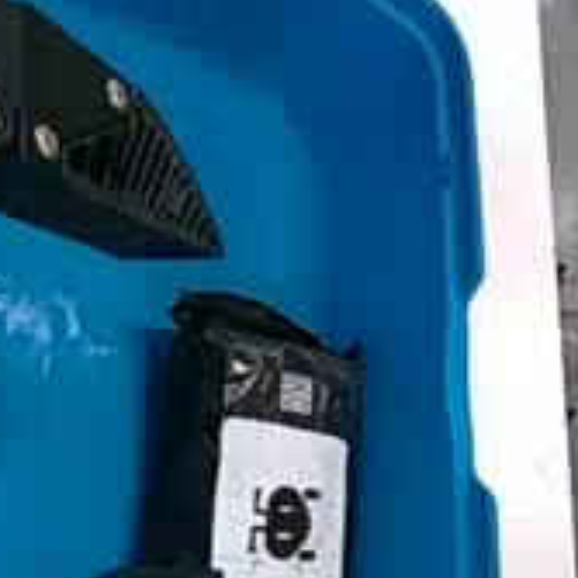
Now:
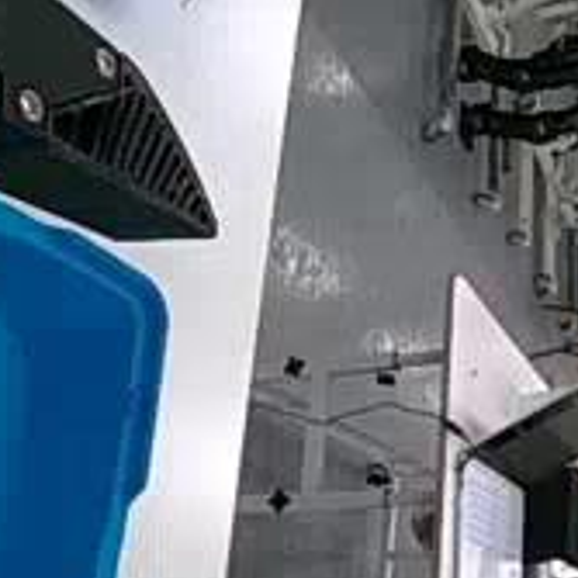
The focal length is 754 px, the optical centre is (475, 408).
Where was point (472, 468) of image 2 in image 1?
out of view
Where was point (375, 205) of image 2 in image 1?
out of view
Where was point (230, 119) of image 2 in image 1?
out of view
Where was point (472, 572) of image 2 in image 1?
out of view
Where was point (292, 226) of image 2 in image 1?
hidden
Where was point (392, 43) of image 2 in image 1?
out of view
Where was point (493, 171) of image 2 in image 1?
out of view
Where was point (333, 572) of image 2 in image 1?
out of view
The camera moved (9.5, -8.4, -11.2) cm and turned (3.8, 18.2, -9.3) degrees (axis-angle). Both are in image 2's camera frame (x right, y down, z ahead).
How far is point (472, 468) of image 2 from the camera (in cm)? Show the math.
Same point in image 1: out of view, so can't triangulate
Estimated depth ≈ 128.5 cm
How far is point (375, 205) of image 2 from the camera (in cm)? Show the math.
Same point in image 1: out of view, so can't triangulate
Estimated depth ≈ 264.7 cm
